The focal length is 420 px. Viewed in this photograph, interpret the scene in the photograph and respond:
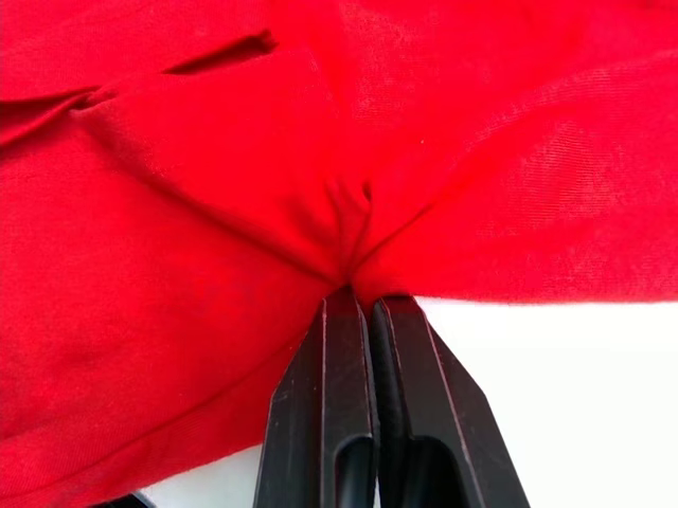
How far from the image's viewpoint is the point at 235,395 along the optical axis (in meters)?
0.09

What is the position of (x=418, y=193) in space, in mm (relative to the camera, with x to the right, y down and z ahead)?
(17, -13, 91)

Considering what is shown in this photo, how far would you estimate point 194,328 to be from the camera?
0.312 feet

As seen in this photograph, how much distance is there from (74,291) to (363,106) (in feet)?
0.27

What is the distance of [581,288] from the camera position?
0.09m

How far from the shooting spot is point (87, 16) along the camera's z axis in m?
0.11

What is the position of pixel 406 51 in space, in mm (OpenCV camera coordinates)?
(16, -49, 101)

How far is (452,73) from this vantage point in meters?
0.10

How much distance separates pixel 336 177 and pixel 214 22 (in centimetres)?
5.4

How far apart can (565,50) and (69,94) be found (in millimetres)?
124

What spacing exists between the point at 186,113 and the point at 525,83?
0.08 m

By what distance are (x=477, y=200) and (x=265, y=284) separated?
51mm

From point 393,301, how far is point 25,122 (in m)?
0.10

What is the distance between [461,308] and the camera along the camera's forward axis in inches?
3.66

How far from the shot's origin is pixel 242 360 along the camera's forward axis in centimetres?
9.4

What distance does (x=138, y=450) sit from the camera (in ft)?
0.29

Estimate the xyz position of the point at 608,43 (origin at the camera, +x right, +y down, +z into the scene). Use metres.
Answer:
(0.065, -0.050, 0.098)

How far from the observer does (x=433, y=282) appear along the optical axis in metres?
0.09
